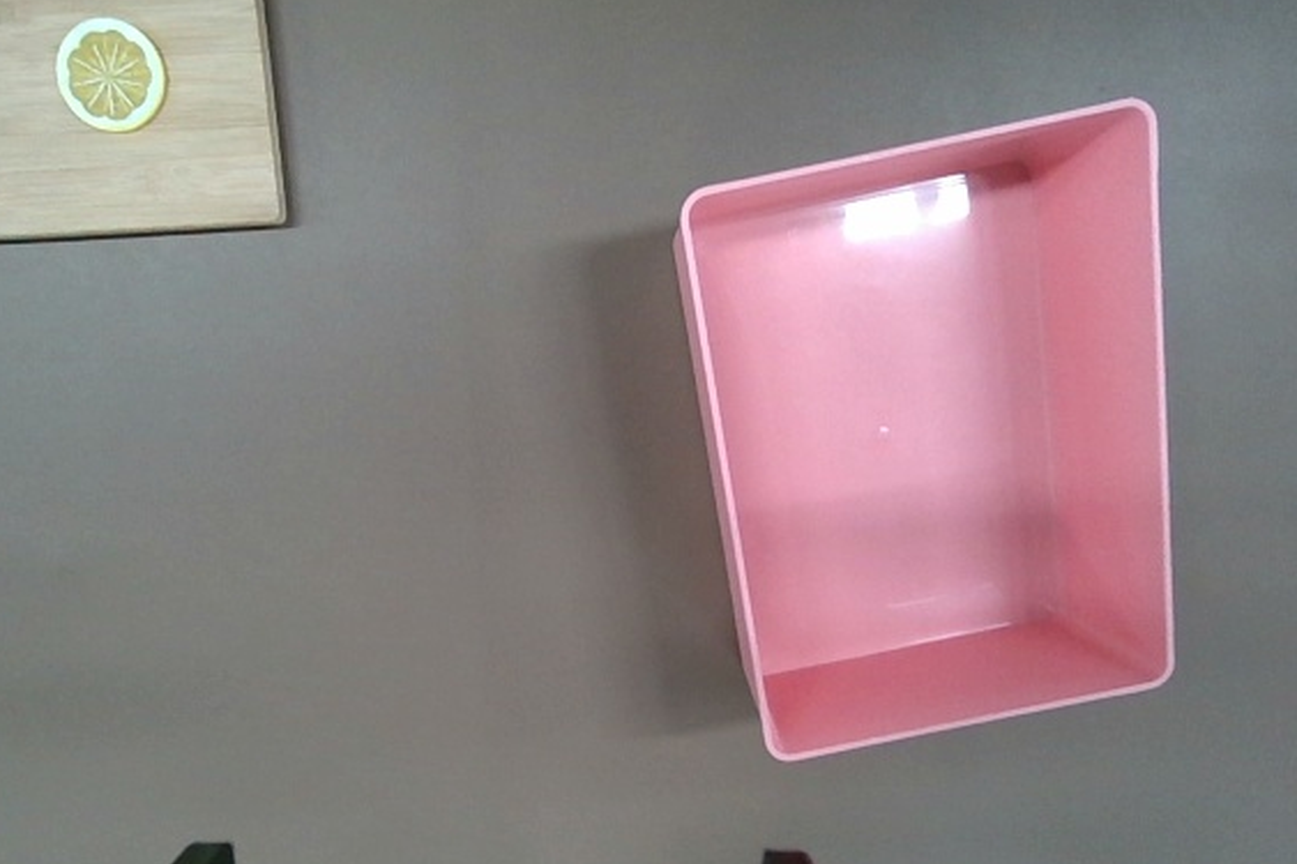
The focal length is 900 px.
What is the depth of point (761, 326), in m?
0.551
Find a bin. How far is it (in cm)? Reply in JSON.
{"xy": [929, 445], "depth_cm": 57.2}
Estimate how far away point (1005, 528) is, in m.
0.586
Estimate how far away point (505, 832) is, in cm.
63.6
